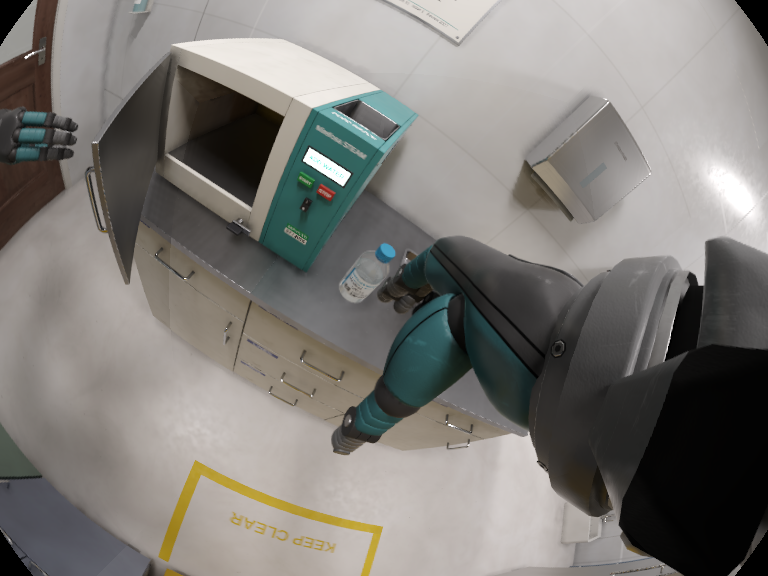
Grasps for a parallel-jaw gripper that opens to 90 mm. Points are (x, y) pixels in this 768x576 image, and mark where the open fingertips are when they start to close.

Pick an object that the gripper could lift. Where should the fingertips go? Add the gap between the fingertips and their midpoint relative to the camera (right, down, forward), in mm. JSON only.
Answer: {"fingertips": [[370, 249], [390, 267]], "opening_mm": 59, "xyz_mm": [-8, -64, 593]}

